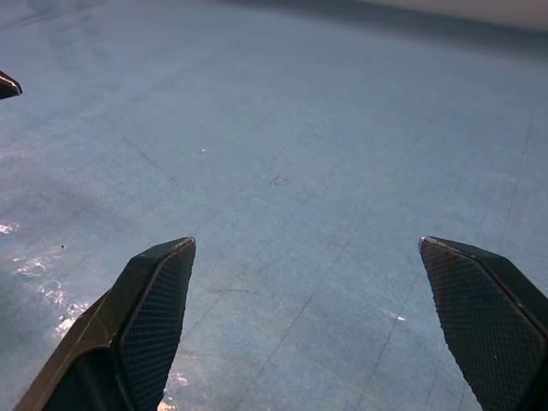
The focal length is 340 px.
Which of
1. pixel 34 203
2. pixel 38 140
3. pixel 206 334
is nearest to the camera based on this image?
pixel 206 334

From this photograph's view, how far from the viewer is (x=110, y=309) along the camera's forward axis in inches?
2.62

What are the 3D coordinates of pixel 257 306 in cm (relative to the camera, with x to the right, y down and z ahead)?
(-0.8, 5.5, 18.7)

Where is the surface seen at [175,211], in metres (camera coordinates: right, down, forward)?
(-0.067, 0.003, 0.236)

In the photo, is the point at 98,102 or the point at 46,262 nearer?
the point at 46,262

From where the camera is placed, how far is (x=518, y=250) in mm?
204

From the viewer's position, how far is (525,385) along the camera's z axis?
0.063 meters

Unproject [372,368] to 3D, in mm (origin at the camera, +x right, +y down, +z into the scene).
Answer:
(47, 77, 160)

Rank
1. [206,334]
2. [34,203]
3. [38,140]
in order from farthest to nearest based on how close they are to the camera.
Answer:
1. [38,140]
2. [34,203]
3. [206,334]

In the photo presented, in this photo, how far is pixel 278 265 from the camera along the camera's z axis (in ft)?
0.671

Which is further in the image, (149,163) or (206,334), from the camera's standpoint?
(149,163)

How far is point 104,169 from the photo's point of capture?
26.4cm

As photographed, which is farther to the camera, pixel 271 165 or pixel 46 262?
pixel 271 165

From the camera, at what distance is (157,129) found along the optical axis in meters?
0.302

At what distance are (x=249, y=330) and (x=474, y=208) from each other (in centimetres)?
17.2

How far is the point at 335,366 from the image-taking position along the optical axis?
16.2 centimetres

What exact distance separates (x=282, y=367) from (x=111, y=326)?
121mm

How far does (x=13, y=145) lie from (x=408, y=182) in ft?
1.075

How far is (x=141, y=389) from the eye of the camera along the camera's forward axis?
0.068m

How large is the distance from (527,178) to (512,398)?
0.793ft

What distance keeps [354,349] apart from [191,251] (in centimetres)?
10.7

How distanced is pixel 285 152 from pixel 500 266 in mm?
211

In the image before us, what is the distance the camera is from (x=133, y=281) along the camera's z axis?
73mm
